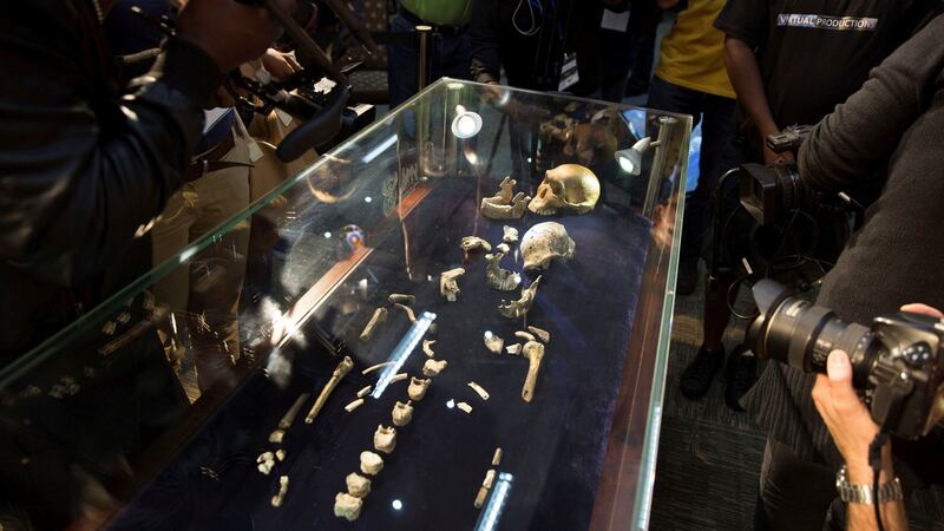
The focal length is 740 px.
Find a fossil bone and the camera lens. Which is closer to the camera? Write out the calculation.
Fossil bone: at (566, 190), depth ≈ 155.5 cm
Camera lens: at (807, 334), depth ≈ 80.9 cm
Comparison: 80.9 < 155.5
Closer to the camera: camera lens
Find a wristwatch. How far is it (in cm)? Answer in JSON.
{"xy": [866, 490], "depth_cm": 78.4}
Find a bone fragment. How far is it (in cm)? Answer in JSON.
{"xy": [329, 387], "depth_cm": 115.6}
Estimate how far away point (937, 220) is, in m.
0.838
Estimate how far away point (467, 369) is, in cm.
119.2
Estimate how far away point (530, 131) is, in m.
1.640
